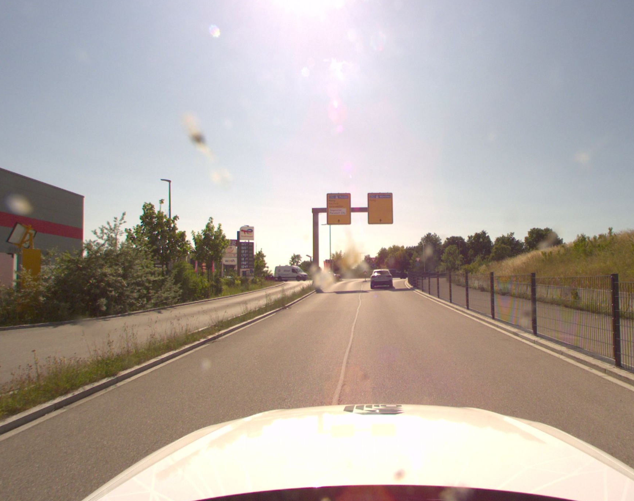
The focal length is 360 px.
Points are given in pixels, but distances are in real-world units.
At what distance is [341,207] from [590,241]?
69.9 feet

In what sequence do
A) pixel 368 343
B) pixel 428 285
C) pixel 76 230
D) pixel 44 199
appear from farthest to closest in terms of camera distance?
pixel 76 230
pixel 44 199
pixel 428 285
pixel 368 343

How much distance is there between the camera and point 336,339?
798 cm

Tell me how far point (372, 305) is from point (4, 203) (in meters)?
28.8

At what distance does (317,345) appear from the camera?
7582mm

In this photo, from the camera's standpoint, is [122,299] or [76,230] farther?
[76,230]

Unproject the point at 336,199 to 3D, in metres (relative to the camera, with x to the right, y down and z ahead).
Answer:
(2.10, -4.76, 34.32)

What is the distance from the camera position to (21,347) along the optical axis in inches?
349

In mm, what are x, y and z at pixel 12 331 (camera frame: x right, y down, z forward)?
(-8122, 2198, 10885)

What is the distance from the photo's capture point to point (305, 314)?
44.1ft

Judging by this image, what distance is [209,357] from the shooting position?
699cm

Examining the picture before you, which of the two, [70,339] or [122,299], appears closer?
[70,339]

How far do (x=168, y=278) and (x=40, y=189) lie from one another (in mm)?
23187

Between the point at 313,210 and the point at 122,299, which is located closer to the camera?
the point at 122,299

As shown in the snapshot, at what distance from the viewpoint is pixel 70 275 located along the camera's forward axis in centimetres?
1373

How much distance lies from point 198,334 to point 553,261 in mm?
26755

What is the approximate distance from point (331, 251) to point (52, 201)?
29753 mm

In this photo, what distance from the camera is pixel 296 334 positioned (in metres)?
9.20

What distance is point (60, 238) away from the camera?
3437 cm

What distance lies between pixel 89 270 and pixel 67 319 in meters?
1.96

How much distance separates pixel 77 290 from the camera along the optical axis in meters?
13.4

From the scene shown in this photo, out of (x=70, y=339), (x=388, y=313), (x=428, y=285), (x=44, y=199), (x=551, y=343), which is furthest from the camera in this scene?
(x=44, y=199)

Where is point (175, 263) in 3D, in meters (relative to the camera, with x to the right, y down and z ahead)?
(-7.18, 0.73, 19.89)
